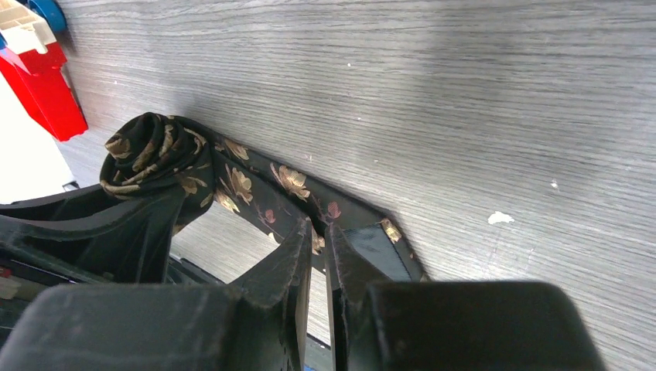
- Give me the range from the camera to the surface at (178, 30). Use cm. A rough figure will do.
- Depth: 21 centimetres.
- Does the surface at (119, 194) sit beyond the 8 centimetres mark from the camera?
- yes
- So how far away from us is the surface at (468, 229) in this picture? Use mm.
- It's about 160 millimetres away.
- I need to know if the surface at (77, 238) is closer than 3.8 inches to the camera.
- no
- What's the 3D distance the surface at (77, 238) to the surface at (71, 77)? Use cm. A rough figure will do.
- Somewhere around 27 centimetres.
